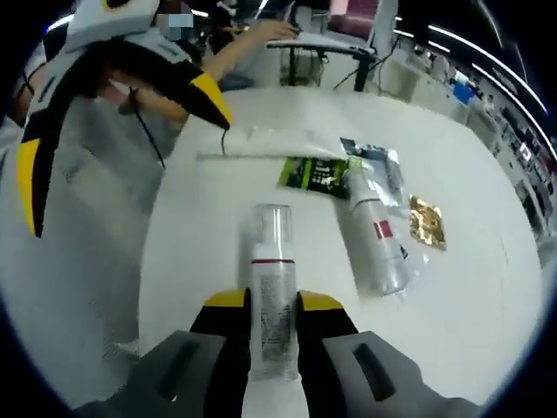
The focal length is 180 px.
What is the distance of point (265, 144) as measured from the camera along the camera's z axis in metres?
0.215

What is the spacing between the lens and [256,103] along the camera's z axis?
1.066 feet

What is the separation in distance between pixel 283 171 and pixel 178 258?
0.483 feet

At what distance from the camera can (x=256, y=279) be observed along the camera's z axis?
0.108 meters

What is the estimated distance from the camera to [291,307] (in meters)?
0.100

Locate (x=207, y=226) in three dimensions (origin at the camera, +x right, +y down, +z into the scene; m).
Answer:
(-0.067, 0.017, 0.175)

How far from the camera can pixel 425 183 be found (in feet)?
0.686

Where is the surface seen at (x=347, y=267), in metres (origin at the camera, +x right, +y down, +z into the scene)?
(0.065, 0.051, 0.150)

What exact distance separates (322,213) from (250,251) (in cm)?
8.0

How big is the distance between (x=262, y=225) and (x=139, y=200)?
6.86 inches

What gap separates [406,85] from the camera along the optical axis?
1910 millimetres

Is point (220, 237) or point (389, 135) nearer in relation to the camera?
point (220, 237)

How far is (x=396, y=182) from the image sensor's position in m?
0.203

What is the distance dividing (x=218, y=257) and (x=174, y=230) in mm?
60

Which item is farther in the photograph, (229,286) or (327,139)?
(327,139)

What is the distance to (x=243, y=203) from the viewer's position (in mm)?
190

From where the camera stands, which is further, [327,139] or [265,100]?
[265,100]

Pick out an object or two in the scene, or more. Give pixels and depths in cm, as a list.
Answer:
- small gold foil packet (426, 222): 17.0 cm
